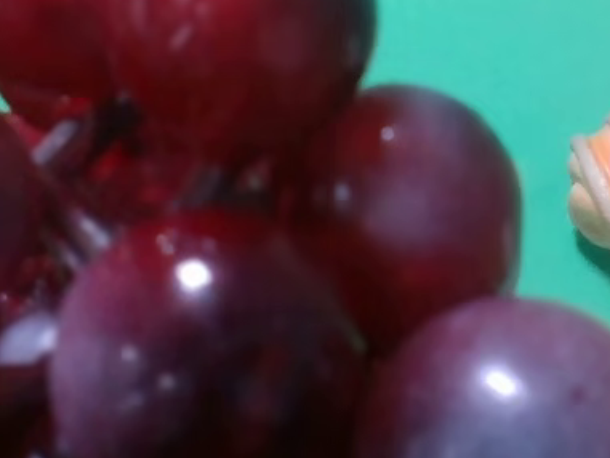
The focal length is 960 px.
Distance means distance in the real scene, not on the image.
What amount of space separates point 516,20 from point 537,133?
69 mm

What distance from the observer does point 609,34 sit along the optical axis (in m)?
0.41

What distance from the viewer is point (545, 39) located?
41.8cm

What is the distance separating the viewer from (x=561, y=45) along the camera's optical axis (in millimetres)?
414

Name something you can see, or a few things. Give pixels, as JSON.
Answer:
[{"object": "grapes", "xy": [200, 273]}]

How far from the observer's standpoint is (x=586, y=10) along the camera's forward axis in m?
0.42

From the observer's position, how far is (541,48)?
41.5 centimetres

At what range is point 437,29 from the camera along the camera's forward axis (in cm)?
43.8

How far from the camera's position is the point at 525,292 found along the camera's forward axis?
34.7 cm

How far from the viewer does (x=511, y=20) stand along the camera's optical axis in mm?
430

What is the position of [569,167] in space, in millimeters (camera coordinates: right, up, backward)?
(94, 22, -342)

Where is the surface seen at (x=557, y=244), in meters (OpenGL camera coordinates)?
(0.093, -0.006, -0.354)
